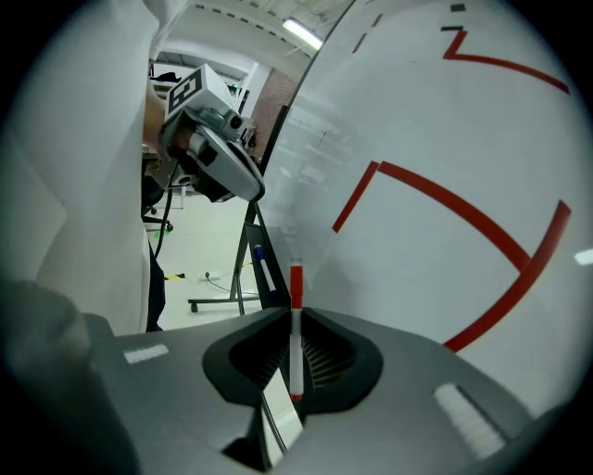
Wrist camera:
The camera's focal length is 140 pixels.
Input: Let me know the depth of the blue marker at x=261, y=268.
A) 7.4 cm B) 13.7 cm C) 25.3 cm D) 4.0 cm
Output: C) 25.3 cm
Input: Based on this photo, what's the distance between the blue marker at x=261, y=268 and the whiteboard marker at x=296, y=327?
A) 16.2 cm B) 29.4 cm C) 4.9 cm D) 8.9 cm
Output: A) 16.2 cm
Input: The whiteboard marker at x=296, y=327 — depth?
A) 10.5 cm B) 6.1 cm
Output: A) 10.5 cm
Input: Depth reading at the surface at x=349, y=321?
A) 11.1 cm B) 16.2 cm C) 7.7 cm
Output: C) 7.7 cm
Input: Please tell me the depth of the surface at x=364, y=176 as seen from the camera.
A) 25.5 cm B) 12.2 cm C) 5.8 cm
Output: B) 12.2 cm
Input: How far is the surface at x=367, y=174 located from the surface at x=355, y=314?
A) 21.5 cm B) 13.3 cm
Output: B) 13.3 cm
Input: How much is the distance from the surface at x=349, y=321 to the surface at x=334, y=314?
A) 3.7 cm B) 8.0 cm C) 1.7 cm
Output: C) 1.7 cm
